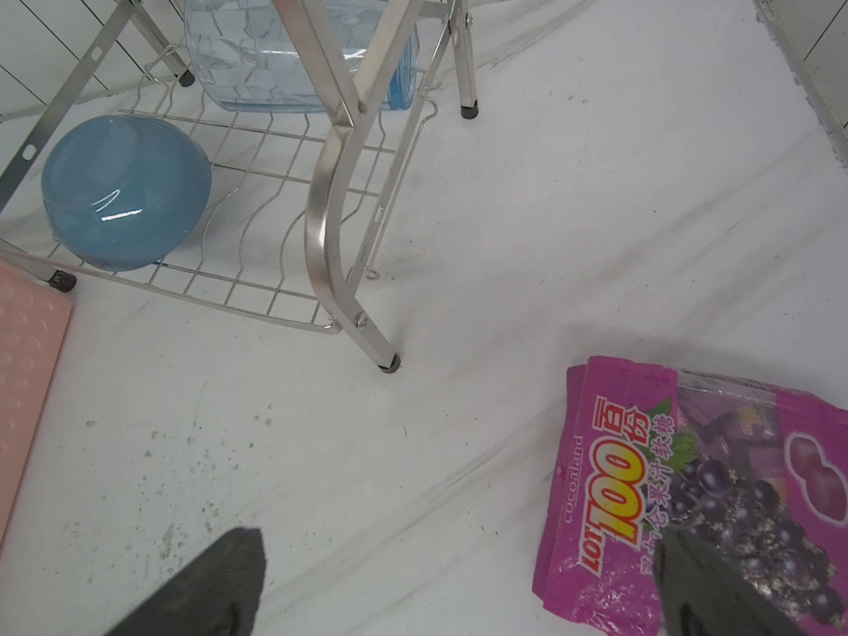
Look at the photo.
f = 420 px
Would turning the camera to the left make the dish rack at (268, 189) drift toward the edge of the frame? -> no
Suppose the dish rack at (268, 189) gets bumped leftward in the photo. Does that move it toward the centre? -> no
